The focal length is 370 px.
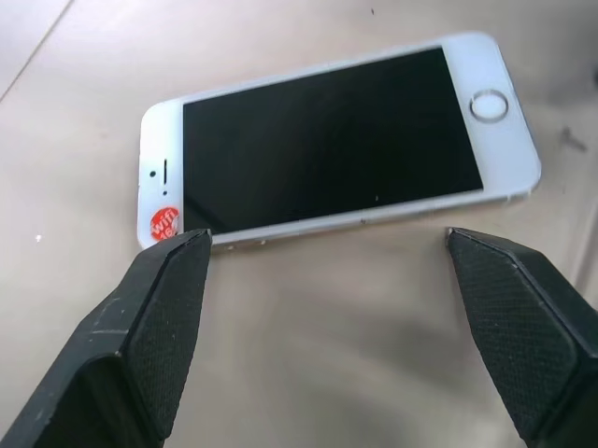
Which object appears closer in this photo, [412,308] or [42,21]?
[412,308]

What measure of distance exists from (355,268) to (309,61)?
0.077m

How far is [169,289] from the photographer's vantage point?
2.79 inches

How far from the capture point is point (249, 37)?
0.459ft

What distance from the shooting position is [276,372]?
3.77 inches

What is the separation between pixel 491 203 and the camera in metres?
0.102

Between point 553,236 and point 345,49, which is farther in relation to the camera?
point 345,49

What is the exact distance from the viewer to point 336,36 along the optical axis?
0.428 ft

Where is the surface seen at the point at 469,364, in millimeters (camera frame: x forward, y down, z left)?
(88, 34, -41)

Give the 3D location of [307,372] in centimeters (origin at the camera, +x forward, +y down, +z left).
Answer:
(9.5, 3.8, -0.2)

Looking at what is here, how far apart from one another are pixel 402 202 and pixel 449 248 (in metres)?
0.018

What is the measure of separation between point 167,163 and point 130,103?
40 mm

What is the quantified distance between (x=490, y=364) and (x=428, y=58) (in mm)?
90

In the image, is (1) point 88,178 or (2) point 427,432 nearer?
(2) point 427,432

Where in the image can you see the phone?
(336, 139)

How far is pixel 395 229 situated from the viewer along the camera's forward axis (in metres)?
0.104

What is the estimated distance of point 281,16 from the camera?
0.139 metres

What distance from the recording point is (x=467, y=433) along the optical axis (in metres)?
0.083
